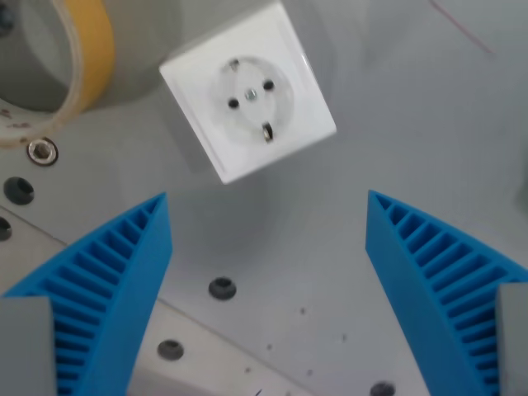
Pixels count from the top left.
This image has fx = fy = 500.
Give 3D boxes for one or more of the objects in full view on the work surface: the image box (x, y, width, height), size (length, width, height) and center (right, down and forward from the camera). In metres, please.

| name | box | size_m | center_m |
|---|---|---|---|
| white power socket | [160, 2, 176, 182] | [0.062, 0.060, 0.049] | [-0.006, -0.054, 0.247] |

